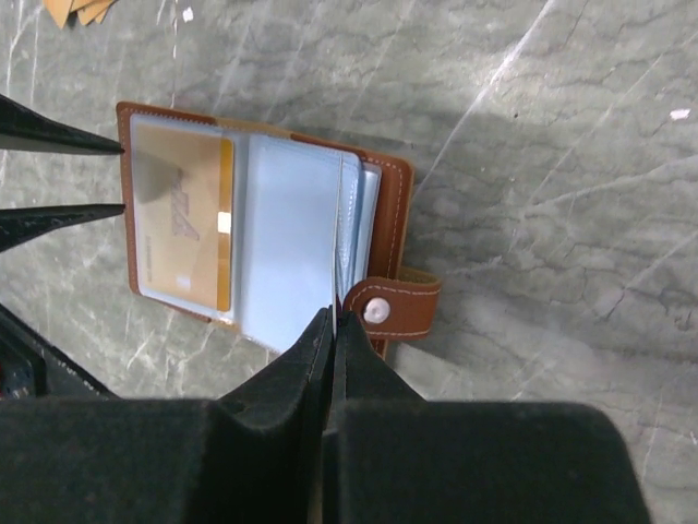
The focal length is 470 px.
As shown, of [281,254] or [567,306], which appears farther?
[281,254]

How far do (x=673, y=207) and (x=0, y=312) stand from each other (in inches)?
19.61

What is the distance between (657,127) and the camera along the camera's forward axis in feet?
0.430

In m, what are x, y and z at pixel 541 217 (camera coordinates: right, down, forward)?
(0.063, -0.015, 0.154)

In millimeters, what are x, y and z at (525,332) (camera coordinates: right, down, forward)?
(62, 25, 166)

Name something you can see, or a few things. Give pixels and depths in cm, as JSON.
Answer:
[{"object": "lifted pale blue pocket leaf", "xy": [289, 240], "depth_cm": 20.0}]

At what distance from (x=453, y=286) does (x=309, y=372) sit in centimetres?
9.8

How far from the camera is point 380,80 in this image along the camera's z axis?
0.174 m

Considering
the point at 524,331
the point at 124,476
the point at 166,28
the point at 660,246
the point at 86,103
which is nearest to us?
the point at 124,476

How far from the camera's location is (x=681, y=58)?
124 millimetres

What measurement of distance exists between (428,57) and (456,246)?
0.067 m

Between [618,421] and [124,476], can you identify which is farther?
[618,421]

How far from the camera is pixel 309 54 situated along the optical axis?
0.187 metres

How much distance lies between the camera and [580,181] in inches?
5.71

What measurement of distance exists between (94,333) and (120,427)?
35.2 centimetres

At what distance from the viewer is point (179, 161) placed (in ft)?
0.720

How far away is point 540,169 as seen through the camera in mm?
151

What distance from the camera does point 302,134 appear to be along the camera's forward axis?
0.191 metres
